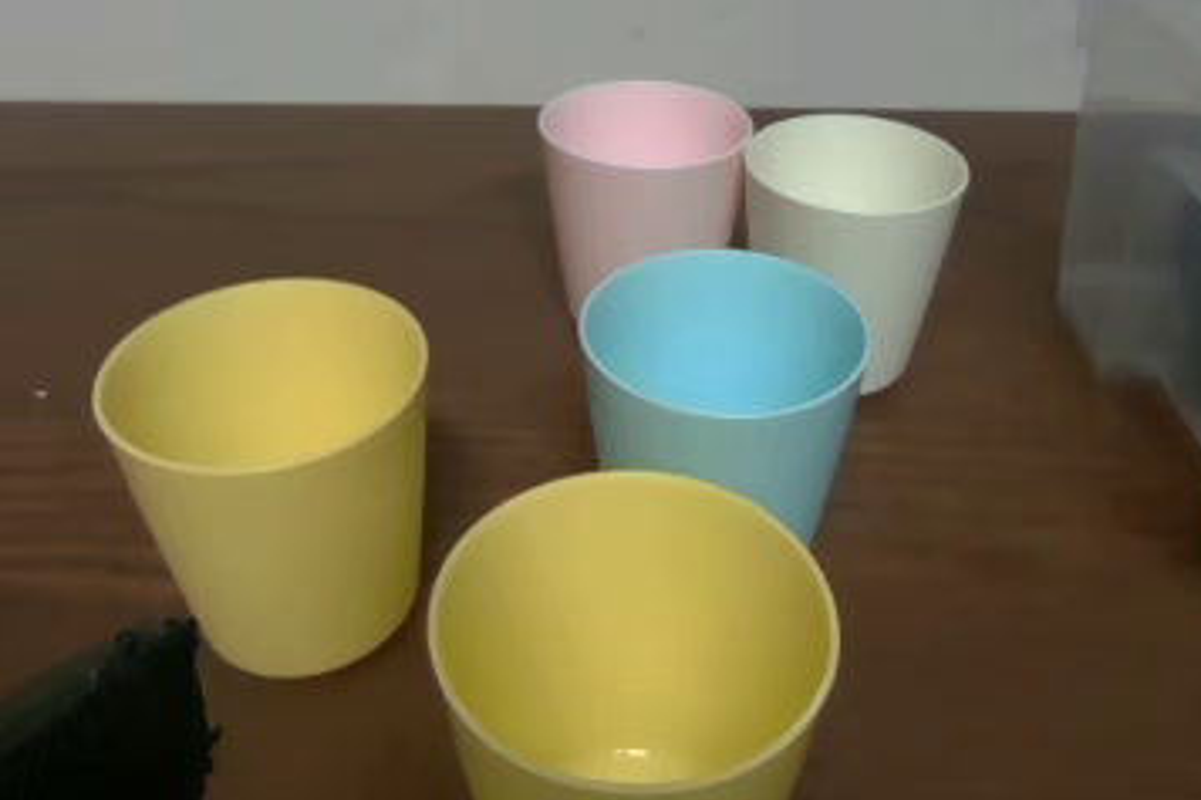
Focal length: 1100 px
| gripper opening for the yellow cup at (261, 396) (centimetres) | 6.6 |
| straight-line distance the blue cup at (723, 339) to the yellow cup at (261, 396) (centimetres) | 12.8 |
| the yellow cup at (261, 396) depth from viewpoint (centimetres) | 29.3 |
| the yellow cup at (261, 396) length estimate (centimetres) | 10.0 |
